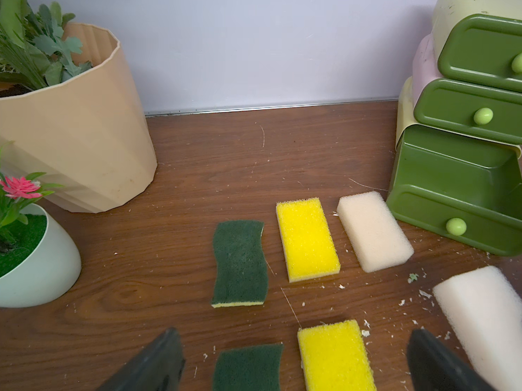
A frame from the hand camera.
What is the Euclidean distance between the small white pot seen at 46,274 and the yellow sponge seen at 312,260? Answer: About 30.2 cm, straight-line.
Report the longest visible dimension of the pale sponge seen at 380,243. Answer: 11.2 cm end to end.
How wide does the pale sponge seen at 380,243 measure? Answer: I'd say 7.7 cm.
